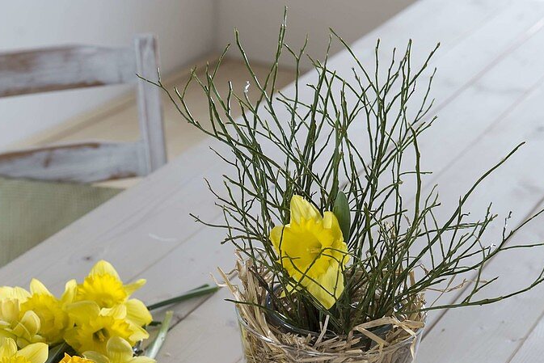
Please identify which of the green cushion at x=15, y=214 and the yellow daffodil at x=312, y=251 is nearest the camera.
The yellow daffodil is nearer the lens.
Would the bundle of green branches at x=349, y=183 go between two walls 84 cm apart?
yep
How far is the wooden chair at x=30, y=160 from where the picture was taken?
Maybe 2.275 m.
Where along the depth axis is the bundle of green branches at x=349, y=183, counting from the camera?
About 1.322 m from the camera.
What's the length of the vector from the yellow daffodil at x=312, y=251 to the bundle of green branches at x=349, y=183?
It comes to 0.083 m.
